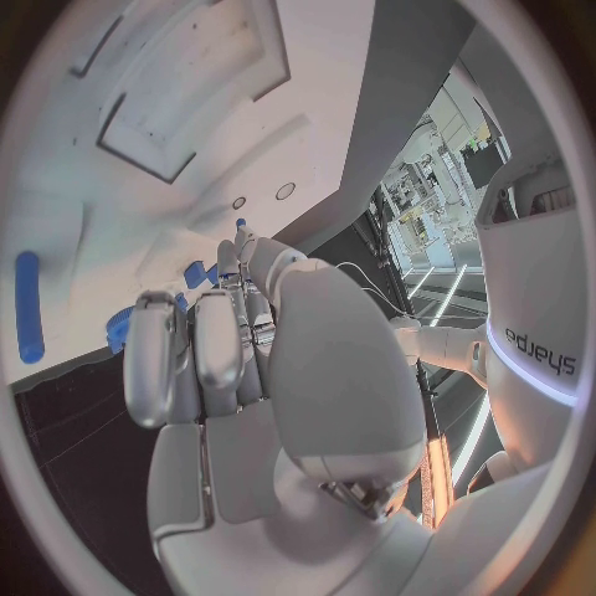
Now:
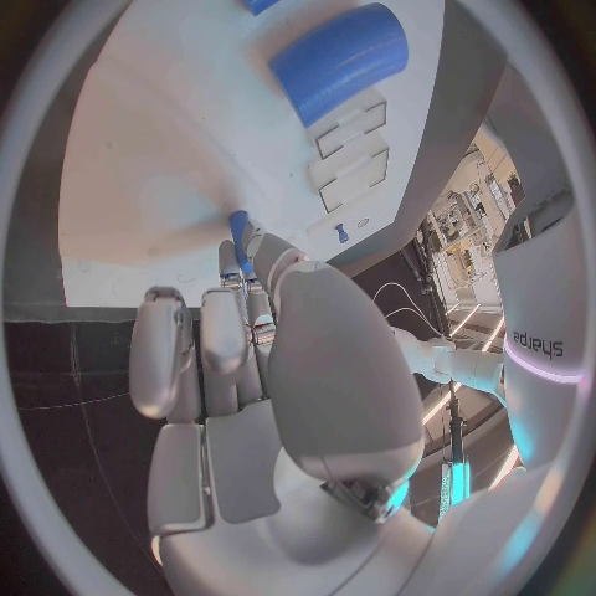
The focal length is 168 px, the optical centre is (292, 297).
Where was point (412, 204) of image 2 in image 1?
[364, 164]
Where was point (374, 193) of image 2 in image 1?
[293, 137]
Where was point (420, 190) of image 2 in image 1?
[374, 143]
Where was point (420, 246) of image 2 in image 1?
[373, 218]
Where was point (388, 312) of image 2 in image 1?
hidden
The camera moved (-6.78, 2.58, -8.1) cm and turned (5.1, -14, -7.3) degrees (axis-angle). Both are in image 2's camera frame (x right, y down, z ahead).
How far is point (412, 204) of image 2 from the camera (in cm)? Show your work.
Same point in image 1: (364, 164)
Lens distortion: too large to triangulate
Depth by eye ≈ 27.1 cm
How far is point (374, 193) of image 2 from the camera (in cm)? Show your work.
Same point in image 1: (293, 137)
Lens distortion: too large to triangulate
Depth by eye ≈ 18.5 cm
